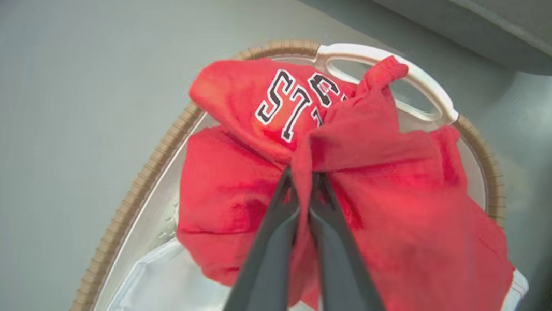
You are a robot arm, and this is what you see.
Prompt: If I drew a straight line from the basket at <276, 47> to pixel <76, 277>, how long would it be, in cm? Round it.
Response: Close to 39 cm.

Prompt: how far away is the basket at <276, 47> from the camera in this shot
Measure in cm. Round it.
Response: I'd say 21 cm.

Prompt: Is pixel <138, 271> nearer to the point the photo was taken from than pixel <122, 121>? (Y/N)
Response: Y

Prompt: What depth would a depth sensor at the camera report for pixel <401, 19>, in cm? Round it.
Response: That's 40 cm.

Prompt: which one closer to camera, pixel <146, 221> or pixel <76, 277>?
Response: That's pixel <146, 221>.

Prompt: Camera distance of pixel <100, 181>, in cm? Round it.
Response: The depth is 36 cm.

